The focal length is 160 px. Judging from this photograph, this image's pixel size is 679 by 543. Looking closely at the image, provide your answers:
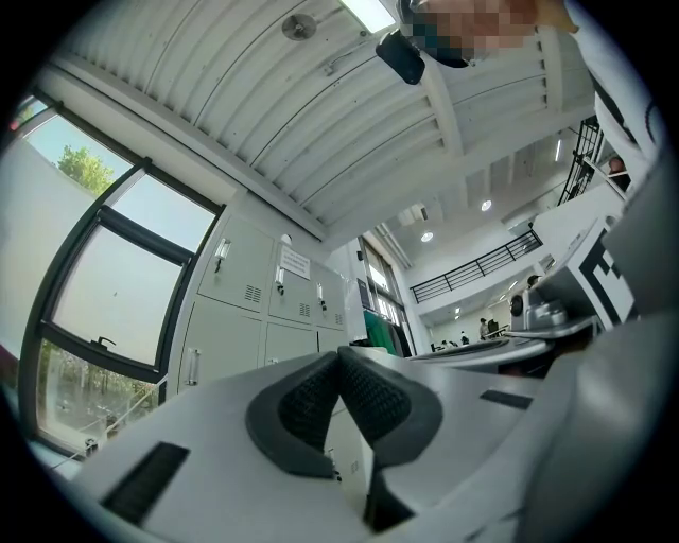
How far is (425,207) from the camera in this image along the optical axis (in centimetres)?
476.1

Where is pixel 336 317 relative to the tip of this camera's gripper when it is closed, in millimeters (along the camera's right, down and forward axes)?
(-11, 265, 891)

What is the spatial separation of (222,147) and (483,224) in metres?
8.005

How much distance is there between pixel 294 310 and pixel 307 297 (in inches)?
4.93

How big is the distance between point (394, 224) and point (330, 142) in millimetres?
4541

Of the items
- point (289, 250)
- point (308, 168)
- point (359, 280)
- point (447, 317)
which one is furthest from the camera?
point (447, 317)

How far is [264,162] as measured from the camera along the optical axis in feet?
4.489

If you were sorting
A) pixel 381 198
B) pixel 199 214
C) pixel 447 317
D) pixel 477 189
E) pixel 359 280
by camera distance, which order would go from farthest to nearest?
1. pixel 447 317
2. pixel 477 189
3. pixel 359 280
4. pixel 381 198
5. pixel 199 214

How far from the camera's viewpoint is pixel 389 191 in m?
1.684

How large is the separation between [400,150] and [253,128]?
4.737 feet

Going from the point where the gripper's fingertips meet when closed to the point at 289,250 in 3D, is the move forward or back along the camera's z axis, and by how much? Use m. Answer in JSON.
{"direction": "forward", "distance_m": 0.792}

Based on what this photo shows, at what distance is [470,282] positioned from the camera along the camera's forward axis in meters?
5.133

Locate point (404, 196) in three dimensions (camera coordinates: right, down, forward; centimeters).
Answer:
(72.9, -77.5, 157.8)

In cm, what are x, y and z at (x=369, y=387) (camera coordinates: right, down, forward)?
(1.6, 6.0, 6.8)

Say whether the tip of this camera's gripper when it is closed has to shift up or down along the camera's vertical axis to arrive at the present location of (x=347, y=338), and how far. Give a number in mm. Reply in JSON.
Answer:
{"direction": "down", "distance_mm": 406}

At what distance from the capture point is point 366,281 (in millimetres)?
2890

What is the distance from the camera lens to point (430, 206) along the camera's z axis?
4.727 meters

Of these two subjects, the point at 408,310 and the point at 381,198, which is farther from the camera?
the point at 408,310

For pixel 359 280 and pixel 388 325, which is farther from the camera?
pixel 359 280

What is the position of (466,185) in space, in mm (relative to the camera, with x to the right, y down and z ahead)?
(4146, -2680, 3994)

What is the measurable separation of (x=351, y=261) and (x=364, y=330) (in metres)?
1.529

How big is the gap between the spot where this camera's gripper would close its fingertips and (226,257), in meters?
0.658

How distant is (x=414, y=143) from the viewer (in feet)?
4.310

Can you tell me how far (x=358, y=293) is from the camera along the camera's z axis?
5.133ft

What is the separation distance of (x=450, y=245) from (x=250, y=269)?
281.41 inches

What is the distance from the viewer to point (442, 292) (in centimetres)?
570.1

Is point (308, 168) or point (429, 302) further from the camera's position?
point (429, 302)
